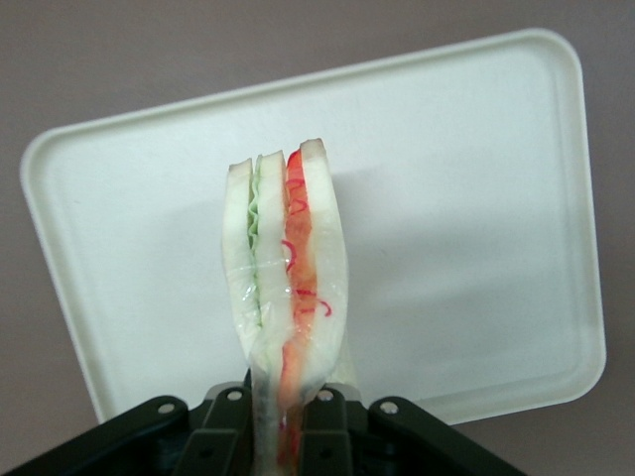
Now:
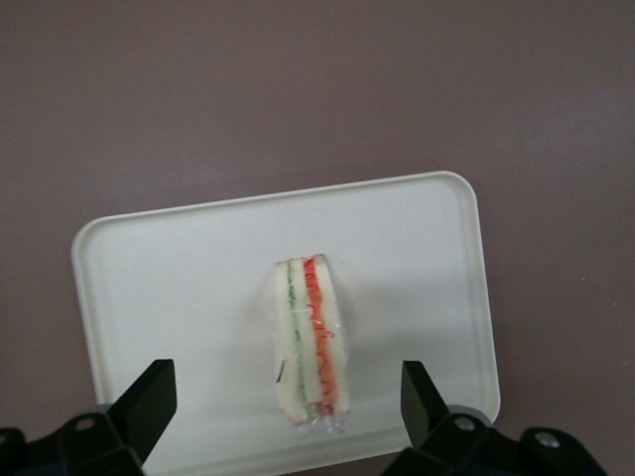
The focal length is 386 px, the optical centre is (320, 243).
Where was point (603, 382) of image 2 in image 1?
out of view
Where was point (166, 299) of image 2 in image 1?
[151, 238]
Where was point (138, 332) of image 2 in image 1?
[121, 281]
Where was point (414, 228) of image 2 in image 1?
[485, 122]
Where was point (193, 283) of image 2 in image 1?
[185, 214]
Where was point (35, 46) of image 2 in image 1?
out of view
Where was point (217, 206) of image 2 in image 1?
[207, 106]
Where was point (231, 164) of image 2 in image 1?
[221, 43]
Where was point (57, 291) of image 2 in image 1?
[14, 232]
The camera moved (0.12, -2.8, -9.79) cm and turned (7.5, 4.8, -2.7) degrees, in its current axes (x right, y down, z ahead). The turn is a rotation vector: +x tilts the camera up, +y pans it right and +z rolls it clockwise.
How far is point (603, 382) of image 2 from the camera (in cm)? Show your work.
Same point in image 1: out of view, so can't triangulate
Depth by eye: about 39.9 cm
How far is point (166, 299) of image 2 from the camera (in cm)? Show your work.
Same point in image 1: (151, 238)
Lens distortion: small
Corrected for the turn = (151, 238) rotated by (-7.5, -4.8, 2.7) degrees = (109, 280)
Disparity in x = 109 - 166 = -57 px
Pixels from centre = 109 - 320 = -211 px
Depth = (focal length * move right - pixels from centre * move ahead) / disparity = (386 * 0.12 - (-211) * (-9.79)) / (-57) = (46.32 - 2065.69) / (-57) = -2019.37 / (-57) = 35.4 cm
